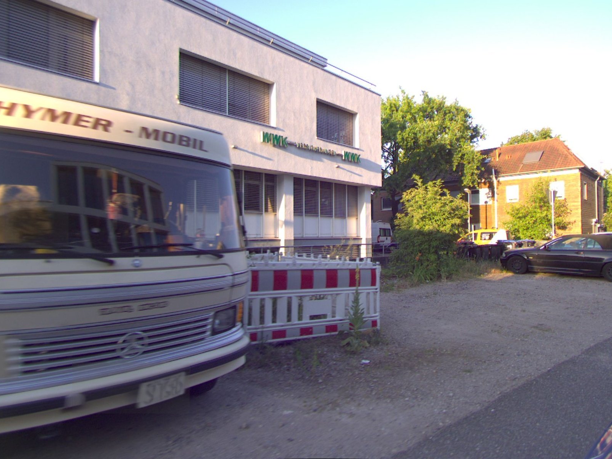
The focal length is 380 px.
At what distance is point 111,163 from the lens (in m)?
2.95

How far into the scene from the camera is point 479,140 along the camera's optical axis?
32293mm

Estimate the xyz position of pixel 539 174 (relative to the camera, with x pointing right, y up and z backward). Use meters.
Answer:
(17.92, 4.08, -28.21)

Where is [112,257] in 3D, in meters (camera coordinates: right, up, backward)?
(-1.21, -0.17, -2.45)

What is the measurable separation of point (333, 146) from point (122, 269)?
51.1ft

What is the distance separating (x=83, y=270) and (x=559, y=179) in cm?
3223

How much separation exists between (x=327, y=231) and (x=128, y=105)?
51.3ft

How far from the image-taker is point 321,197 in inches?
708

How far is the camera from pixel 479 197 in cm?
3178

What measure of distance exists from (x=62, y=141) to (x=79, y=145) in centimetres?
10

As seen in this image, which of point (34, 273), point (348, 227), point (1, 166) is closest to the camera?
point (34, 273)

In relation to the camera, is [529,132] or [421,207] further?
[529,132]

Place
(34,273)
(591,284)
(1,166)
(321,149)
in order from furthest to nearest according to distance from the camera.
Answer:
(321,149)
(591,284)
(1,166)
(34,273)

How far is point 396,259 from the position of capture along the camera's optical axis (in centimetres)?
1284

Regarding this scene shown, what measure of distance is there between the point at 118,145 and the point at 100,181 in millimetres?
1653

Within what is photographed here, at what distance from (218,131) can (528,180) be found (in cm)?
3119

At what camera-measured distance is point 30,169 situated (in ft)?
12.2

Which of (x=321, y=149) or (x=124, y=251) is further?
(x=321, y=149)

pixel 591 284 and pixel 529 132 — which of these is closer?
pixel 591 284

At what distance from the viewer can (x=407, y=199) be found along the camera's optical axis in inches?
480

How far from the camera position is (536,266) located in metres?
12.2

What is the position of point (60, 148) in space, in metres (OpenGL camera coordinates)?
(-1.70, 0.55, -2.72)

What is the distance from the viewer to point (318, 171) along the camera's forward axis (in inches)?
655
